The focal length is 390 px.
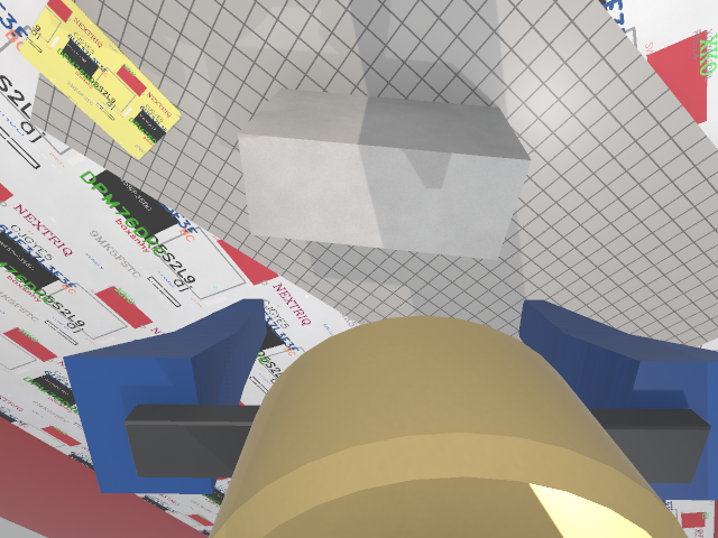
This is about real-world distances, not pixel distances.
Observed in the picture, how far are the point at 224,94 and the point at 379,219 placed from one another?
0.135m

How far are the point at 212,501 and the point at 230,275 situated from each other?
0.523 metres

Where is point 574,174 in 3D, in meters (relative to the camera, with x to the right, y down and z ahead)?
(0.140, -0.061, 0.255)

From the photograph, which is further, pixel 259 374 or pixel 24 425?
pixel 24 425

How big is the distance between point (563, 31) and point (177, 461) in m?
0.255

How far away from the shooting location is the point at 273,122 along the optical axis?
19.2cm

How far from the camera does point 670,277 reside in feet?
0.974

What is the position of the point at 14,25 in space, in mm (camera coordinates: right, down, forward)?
(-205, -145, 234)

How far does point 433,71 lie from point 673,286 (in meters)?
0.247

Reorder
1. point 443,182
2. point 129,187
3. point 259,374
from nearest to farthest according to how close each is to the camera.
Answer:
point 443,182
point 129,187
point 259,374

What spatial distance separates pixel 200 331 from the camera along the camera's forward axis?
10.9 cm

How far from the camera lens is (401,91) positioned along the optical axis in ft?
0.769

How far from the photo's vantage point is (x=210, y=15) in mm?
220

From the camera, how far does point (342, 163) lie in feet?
0.598

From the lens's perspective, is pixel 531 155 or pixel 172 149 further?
pixel 172 149

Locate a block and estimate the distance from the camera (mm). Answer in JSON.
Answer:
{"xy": [381, 173], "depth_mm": 183}

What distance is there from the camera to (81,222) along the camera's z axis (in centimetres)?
32.2

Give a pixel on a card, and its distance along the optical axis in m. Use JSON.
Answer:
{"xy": [99, 77], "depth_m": 0.246}

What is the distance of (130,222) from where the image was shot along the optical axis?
1.039 ft
